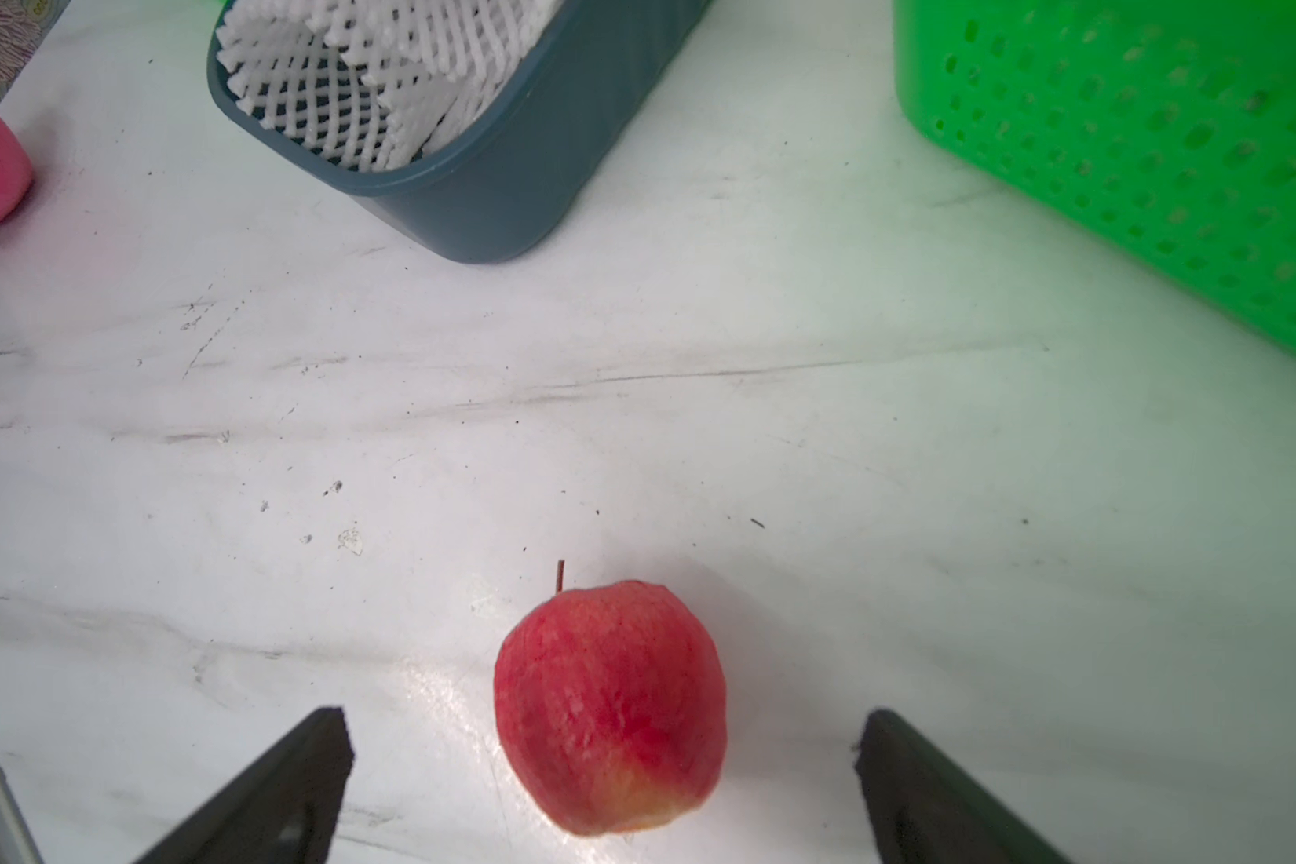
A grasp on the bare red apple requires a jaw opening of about 5.5 centimetres.
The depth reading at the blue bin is 18.0 centimetres.
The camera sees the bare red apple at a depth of 11.9 centimetres.
